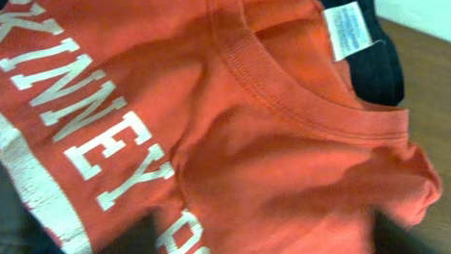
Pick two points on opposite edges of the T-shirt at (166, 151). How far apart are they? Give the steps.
True size ≈ 19.4 cm
Endpoints: (48, 232), (328, 42)
Size in pixels = √((328 − 48)² + (232 − 42)²) = 338 px
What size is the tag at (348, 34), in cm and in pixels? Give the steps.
True size ≈ 3.3 cm
Endpoints: (339, 7), (354, 52)
Size in pixels = √((354 − 339)² + (52 − 7)²) = 47 px
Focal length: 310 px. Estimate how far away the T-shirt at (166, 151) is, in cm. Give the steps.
Depth = focal length × true size ÷ size in pixels = 310 × 19.4 ÷ 338 = 17.8 cm
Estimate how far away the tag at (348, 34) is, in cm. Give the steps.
Depth = focal length × true size ÷ size in pixels = 310 × 3.3 ÷ 47 = 21.8 cm
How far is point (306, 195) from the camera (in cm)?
19.7
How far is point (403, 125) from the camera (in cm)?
21.4
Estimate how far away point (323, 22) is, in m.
0.20
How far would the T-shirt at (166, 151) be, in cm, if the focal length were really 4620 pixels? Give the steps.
Depth = focal length × true size ÷ size in pixels = 4620 × 19.4 ÷ 338 = 265.2 cm
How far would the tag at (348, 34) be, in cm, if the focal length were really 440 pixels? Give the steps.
Depth = focal length × true size ÷ size in pixels = 440 × 3.3 ÷ 47 = 30.9 cm
